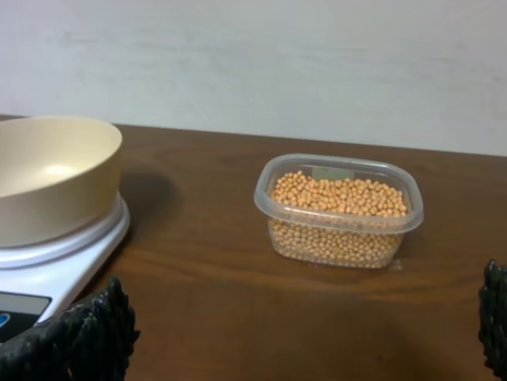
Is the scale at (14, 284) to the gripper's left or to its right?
Left.
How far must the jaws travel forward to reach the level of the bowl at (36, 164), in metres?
0.281 metres.
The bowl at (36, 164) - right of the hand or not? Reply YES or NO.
NO.
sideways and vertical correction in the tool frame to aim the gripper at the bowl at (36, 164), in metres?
Left: 0.285 metres, down: 0.069 metres.
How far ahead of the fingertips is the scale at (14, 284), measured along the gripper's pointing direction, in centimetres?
14.9 centimetres.
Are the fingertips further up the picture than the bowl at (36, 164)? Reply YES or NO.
NO.
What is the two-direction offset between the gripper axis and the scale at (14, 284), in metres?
Left: 0.228 metres, down: 0.120 metres.
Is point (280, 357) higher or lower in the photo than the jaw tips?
Lower.
